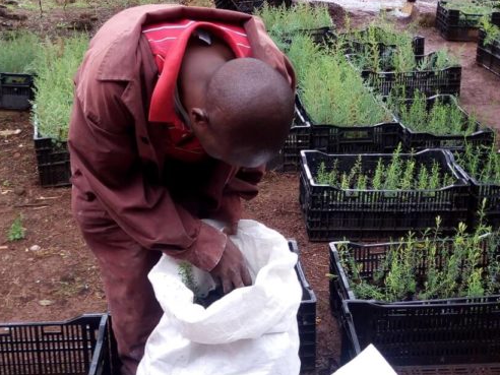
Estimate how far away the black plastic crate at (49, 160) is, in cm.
454.7
